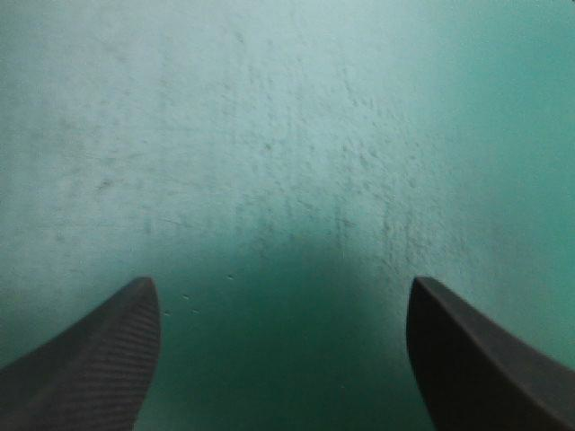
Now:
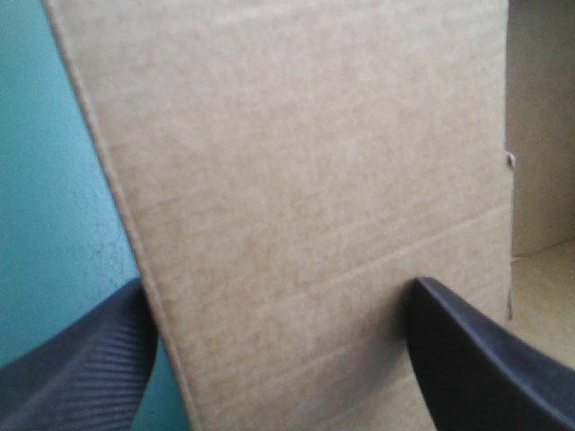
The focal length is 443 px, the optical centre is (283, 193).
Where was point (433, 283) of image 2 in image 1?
on the gripper
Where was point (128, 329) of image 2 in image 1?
on the gripper
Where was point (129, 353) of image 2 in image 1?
on the gripper
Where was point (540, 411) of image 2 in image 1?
on the gripper
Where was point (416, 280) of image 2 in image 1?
on the gripper
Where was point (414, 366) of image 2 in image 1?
on the gripper
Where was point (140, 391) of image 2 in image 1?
on the gripper
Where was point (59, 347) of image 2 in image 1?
on the gripper
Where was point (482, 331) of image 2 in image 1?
on the gripper
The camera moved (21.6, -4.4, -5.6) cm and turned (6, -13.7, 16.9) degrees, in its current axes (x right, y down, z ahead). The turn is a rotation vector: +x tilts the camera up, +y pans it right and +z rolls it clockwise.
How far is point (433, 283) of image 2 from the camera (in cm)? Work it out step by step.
Same point in image 1: it moves with the camera, so can't triangulate
Depth by eye ≈ 11.2 cm
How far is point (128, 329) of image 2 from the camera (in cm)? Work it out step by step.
Same point in image 1: it moves with the camera, so can't triangulate
Depth by eye ≈ 9.8 cm
